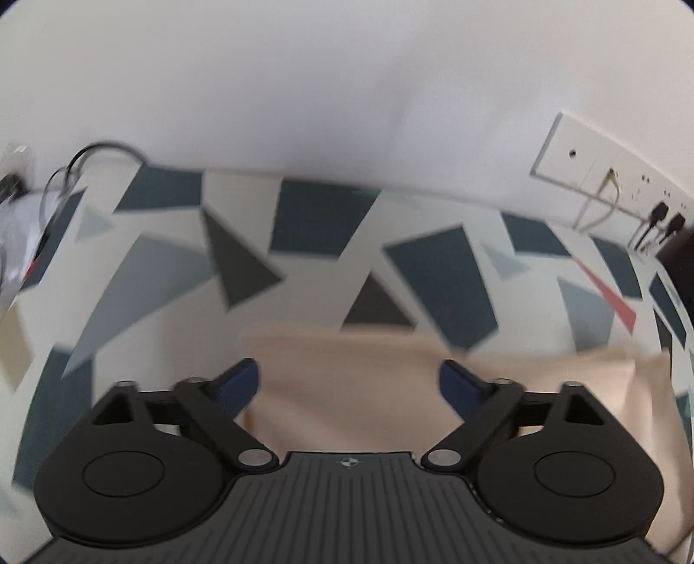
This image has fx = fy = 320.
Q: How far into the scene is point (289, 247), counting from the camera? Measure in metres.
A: Maybe 0.282 metres.
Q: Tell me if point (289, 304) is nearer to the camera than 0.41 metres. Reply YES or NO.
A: YES
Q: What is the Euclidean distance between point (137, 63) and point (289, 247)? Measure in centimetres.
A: It comes to 27.0 centimetres.
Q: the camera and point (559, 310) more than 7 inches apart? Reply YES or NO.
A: YES
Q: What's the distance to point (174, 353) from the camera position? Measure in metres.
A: 0.205 metres from the camera.
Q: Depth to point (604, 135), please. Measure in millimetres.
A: 276 millimetres.
